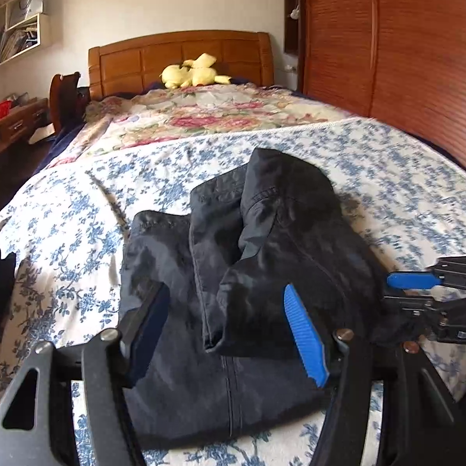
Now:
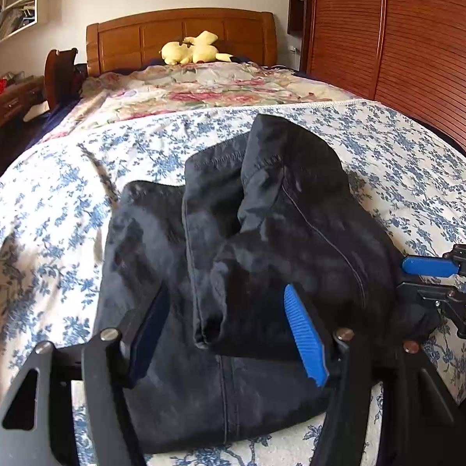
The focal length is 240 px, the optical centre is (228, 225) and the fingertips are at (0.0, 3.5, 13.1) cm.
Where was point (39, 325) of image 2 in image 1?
[60, 342]
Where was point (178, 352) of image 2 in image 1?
[189, 358]
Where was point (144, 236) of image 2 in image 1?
[157, 262]
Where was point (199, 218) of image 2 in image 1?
[205, 246]
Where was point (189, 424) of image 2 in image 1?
[200, 421]
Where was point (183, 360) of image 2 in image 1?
[194, 366]
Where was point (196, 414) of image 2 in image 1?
[206, 412]
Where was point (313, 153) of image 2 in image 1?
[306, 181]
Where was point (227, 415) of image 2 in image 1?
[232, 413]
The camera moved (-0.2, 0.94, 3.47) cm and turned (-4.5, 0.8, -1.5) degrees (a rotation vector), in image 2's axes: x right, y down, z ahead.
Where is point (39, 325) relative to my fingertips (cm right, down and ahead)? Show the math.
In image 1: (60, 342)
Lens distortion: too large to triangulate
Depth by eye: about 18.4 cm
Right of the camera: about -20.8 cm
Down from the camera: about 10.9 cm
From the fingertips = (right, down, depth) - fingertips = (-20.8, 10.9, 18.4) - (0.0, 3.5, 13.1) = (-20.8, 7.4, 5.3) cm
Would the fingertips close on that exact spot? no
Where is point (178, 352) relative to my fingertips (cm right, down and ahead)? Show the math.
In image 1: (189, 358)
Lens distortion: too large to triangulate
Depth by eye: about 15.6 cm
Right of the camera: about -3.7 cm
Down from the camera: about 9.3 cm
From the fingertips = (right, down, depth) - fingertips = (-3.7, 9.3, 15.6) - (0.0, 3.5, 13.1) = (-3.7, 5.8, 2.5) cm
Would the fingertips close on that exact spot? no
